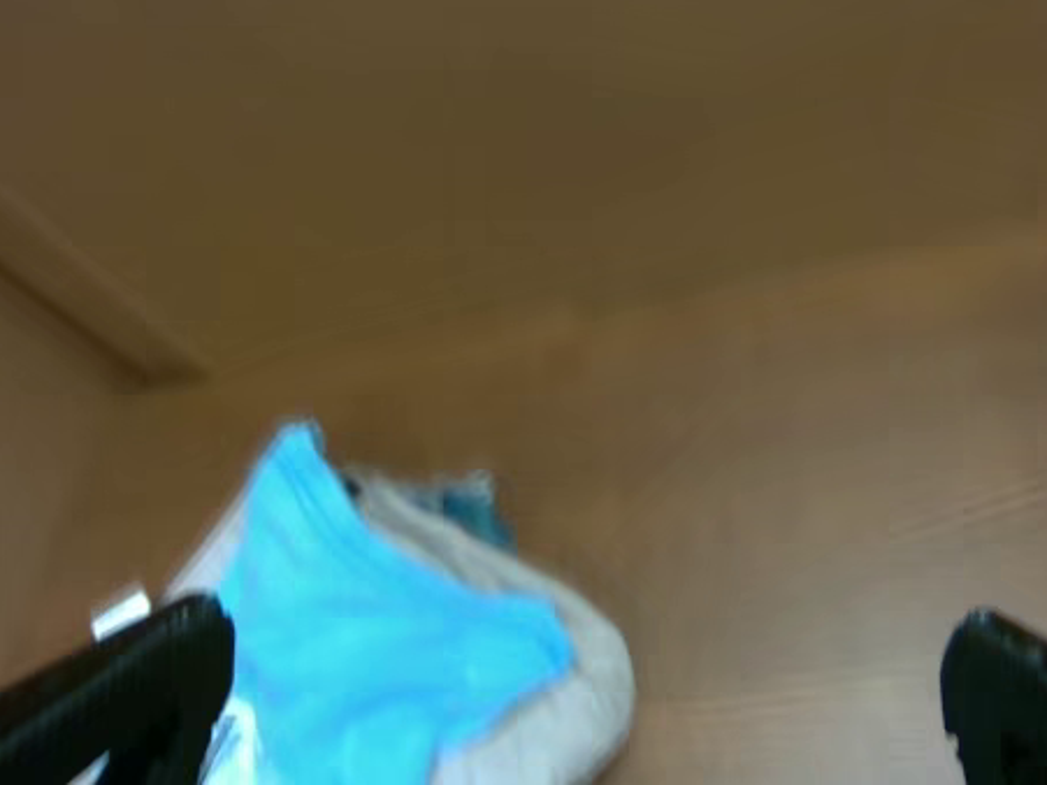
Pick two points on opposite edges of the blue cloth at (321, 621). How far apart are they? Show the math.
True size ≈ 17.0 cm
Edges: (238, 559), (476, 736)
Size in the image = √((476 - 238)² + (736 - 559)²) = 297 px
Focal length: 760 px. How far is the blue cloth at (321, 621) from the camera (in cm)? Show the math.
Depth = focal length × true size / size in the image = 760 × 17.0 / 297 = 43.5 cm
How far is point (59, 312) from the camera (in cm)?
71.2
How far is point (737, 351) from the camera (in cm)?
66.5
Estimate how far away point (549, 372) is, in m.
0.693
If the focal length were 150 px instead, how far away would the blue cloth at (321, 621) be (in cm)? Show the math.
Depth = focal length × true size / size in the image = 150 × 17.0 / 297 = 8.6 cm
